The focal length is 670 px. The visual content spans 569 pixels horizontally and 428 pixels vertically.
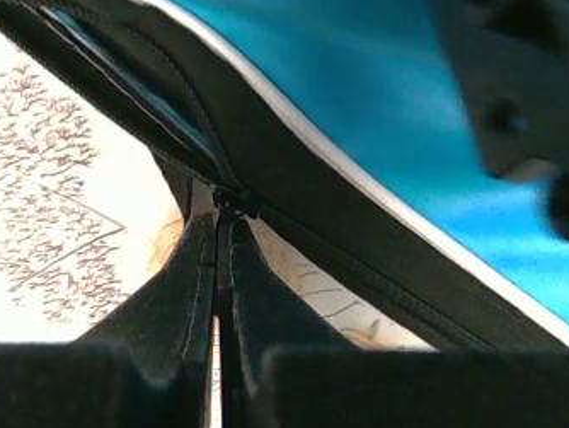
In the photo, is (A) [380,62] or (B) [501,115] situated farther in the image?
(A) [380,62]

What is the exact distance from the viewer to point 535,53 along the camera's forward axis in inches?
2.14

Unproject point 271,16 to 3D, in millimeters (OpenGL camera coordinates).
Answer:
(-2, 38, -127)

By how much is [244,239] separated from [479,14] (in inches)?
2.88

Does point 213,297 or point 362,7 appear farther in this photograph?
point 362,7

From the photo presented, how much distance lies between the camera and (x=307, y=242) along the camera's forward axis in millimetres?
149

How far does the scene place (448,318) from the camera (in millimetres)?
155

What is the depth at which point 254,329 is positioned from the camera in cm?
8.5

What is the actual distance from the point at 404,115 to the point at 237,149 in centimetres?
3.4

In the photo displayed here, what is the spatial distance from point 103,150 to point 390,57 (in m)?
0.079

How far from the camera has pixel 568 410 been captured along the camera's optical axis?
34mm

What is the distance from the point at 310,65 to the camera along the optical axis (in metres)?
0.130

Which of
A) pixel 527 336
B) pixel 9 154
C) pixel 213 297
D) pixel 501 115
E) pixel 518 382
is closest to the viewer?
pixel 518 382

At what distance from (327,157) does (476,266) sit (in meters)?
0.040

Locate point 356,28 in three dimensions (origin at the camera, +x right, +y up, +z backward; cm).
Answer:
(1.4, 3.6, -12.9)

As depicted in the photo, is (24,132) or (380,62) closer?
(380,62)

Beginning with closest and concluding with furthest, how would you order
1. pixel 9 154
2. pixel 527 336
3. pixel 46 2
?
pixel 46 2 → pixel 527 336 → pixel 9 154

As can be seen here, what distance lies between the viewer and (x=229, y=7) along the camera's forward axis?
0.126 m

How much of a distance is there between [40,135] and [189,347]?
113 mm

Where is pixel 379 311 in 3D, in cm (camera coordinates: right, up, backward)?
(2.1, -2.2, -16.0)

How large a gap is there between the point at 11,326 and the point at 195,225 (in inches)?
3.81

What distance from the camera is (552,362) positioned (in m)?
0.036

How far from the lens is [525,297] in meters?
0.150
